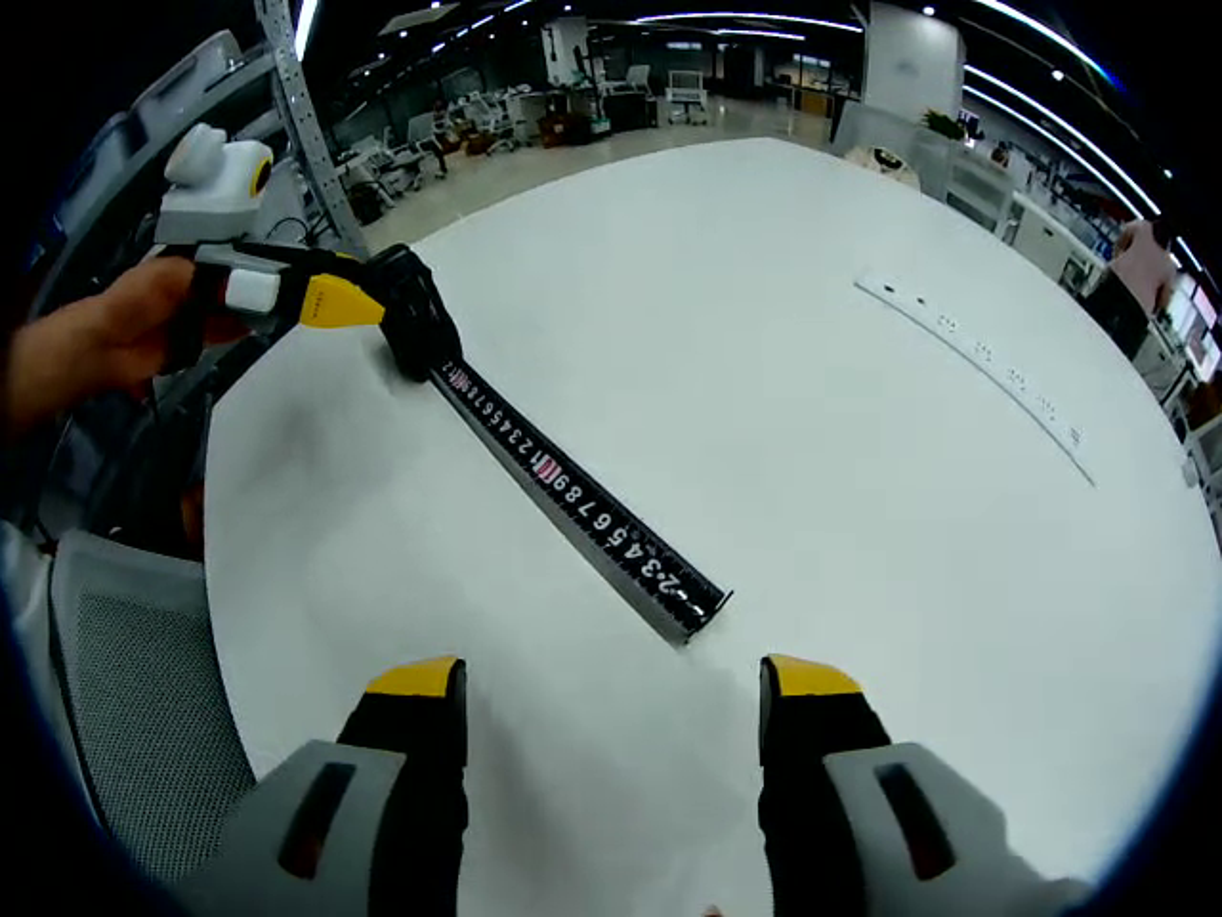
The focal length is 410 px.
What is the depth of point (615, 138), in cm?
323.1
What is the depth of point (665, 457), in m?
0.206
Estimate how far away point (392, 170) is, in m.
2.838
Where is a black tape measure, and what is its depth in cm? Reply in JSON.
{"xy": [642, 568], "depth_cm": 16.1}
